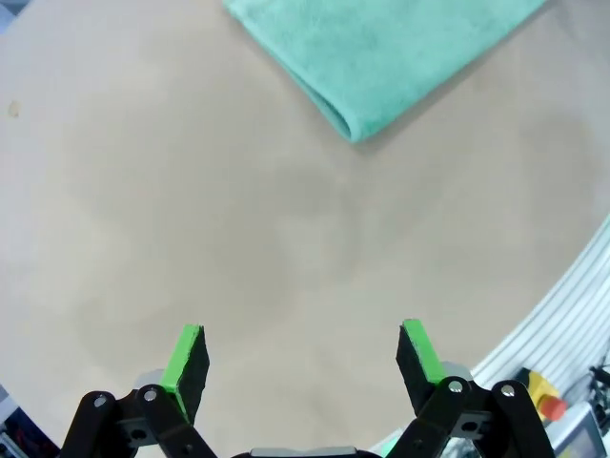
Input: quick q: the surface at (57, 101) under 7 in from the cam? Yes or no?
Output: No
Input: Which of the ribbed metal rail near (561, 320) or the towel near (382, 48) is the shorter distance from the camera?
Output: Should be the towel.
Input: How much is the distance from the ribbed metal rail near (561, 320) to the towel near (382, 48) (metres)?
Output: I get 0.53 m.
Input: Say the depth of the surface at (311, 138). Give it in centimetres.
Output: Depth: 26 cm.
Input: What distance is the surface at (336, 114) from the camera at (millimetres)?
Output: It's roughly 260 mm from the lens.
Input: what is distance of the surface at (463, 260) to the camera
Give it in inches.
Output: I'd estimate 11 in.
